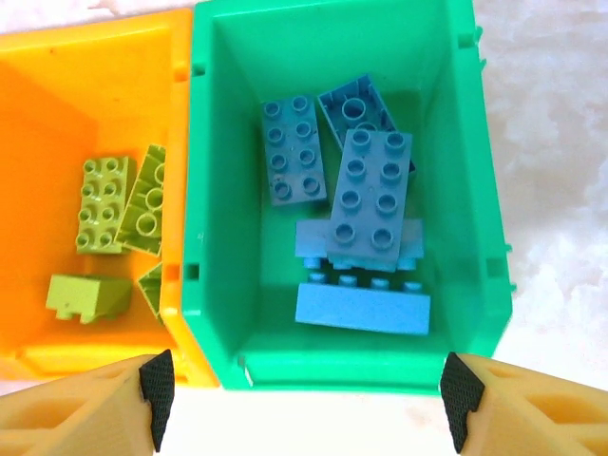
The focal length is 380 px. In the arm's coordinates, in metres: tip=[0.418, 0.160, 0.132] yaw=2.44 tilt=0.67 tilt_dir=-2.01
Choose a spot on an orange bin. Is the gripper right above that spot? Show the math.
Orange bin: at (100, 89)
Going straight down, the gripper lands at: (340, 341)
Offset right in the image ≈ -0.138 m
Offset up in the image ≈ 0.141 m
Image right, in the arm's axes = (cos(yaw), sin(yaw)) = (cos(2.44), sin(2.44)) = (-0.764, 0.645)
Image up, in the arm's axes = (-sin(yaw), cos(yaw)) = (-0.645, -0.764)
Move = offset right × image right + offset up × image up = -0.138 × (-0.764, 0.645) + 0.141 × (-0.645, -0.764) = (0.014, -0.197) m
Target = tip + move = (0.418, 0.160) + (0.014, -0.197) = (0.432, -0.037) m
Length of the move = √(0.014² + (-0.197)²) = 0.197 m
Lined up (within 0.02 m)? 0.197 ≥ 0.02, so no
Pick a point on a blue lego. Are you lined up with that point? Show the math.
Blue lego: at (292, 146)
Going straight down, the gripper lands at: (340, 341)
Offset right in the image ≈ -0.026 m
Offset up in the image ≈ 0.104 m
Image right, in the arm's axes = (cos(yaw), sin(yaw)) = (cos(2.44), sin(2.44)) = (-0.764, 0.645)
Image up, in the arm's axes = (-sin(yaw), cos(yaw)) = (-0.645, -0.764)
Move = offset right × image right + offset up × image up = -0.026 × (-0.764, 0.645) + 0.104 × (-0.645, -0.764) = (-0.047, -0.096) m
Target = tip + move = (0.418, 0.160) + (-0.047, -0.096) = (0.371, 0.064) m
Length of the move = √((-0.047)² + (-0.096)²) = 0.107 m
Lined up (within 0.02 m)? 0.107 ≥ 0.02, so no
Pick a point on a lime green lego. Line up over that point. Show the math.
Lime green lego: at (89, 296)
Going straight down, the gripper lands at: (340, 341)
Offset right in the image ≈ -0.139 m
Offset up in the image ≈ 0.021 m
Image right, in the arm's axes = (cos(yaw), sin(yaw)) = (cos(2.44), sin(2.44)) = (-0.764, 0.645)
Image up, in the arm's axes = (-sin(yaw), cos(yaw)) = (-0.645, -0.764)
Move = offset right × image right + offset up × image up = -0.139 × (-0.764, 0.645) + 0.021 × (-0.645, -0.764) = (0.093, -0.106) m
Target = tip + move = (0.418, 0.160) + (0.093, -0.106) = (0.511, 0.054) m
Length of the move = √(0.093² + (-0.106)²) = 0.141 m
Already lined up (within 0.02 m)? 0.141 ≥ 0.02, so no
